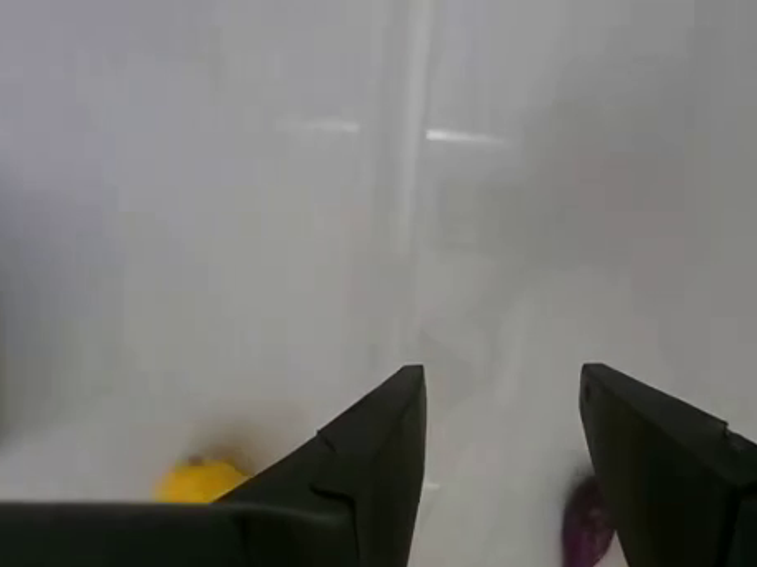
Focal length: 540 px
Which way do you tap the yellow fruit near (202,481), left or right in this view, to close the gap between it and the purple eggplant near (582,529)?
Answer: right
Which has fewer pixel columns between it and the image's right edge: the yellow fruit near (202,481) or the purple eggplant near (582,529)?
Answer: the purple eggplant
